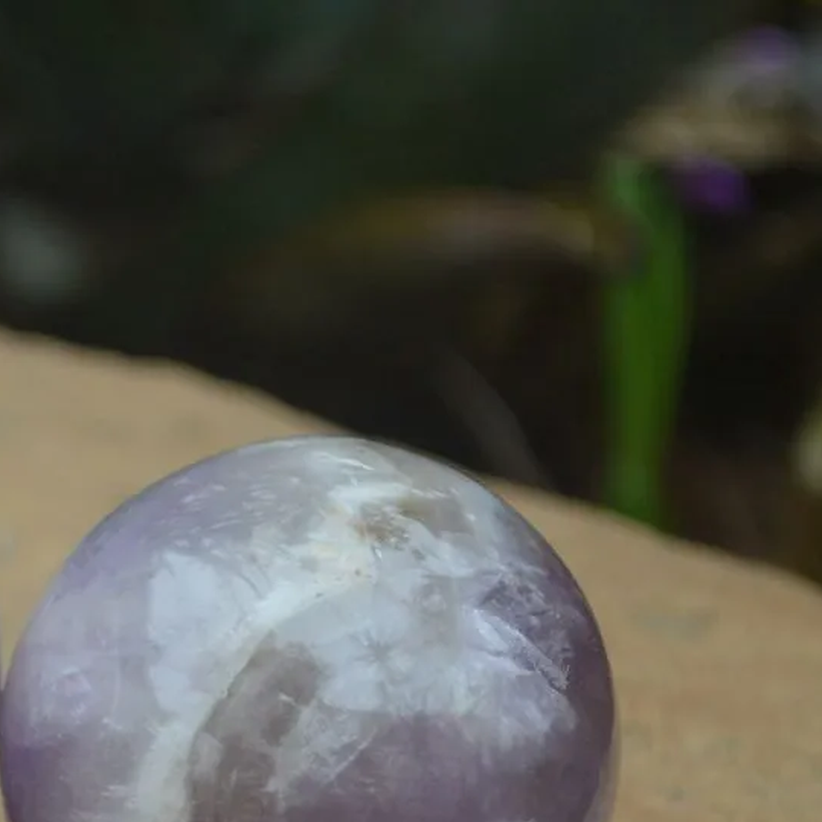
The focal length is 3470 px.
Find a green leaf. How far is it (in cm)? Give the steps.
Position in the image: (645, 340)
Edges: (641, 519), (645, 170)
Span in pixels = √((645 - 641)² + (519 - 170)²) = 349 px
Actual span ≈ 4.6 cm
Distance = focal length × actual span / span in pixels = 3470 × 4.6 / 349 = 45.7 cm
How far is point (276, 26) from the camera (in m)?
0.48
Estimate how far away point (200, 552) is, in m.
0.28
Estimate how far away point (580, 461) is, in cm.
55.8
